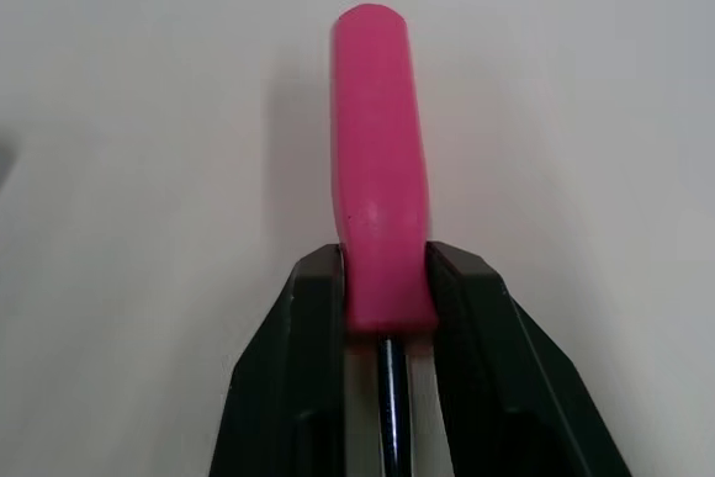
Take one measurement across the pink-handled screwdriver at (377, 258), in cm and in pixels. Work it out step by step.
Physical size ≈ 1.5 cm
Endpoints: (346, 261), (425, 255)
Size in the image = √((425 - 346)² + (261 - 255)²) = 79 px
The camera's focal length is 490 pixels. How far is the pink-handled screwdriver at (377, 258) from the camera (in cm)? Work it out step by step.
Distance from the camera = focal length · physical size / size in the image = 490 · 1.5 / 79 = 9.3 cm
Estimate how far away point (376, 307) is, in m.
0.083
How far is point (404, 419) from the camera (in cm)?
8.1
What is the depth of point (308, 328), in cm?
6.7
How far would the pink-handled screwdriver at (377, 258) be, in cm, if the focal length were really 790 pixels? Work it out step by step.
Distance from the camera = focal length · physical size / size in the image = 790 · 1.5 / 79 = 15.0 cm
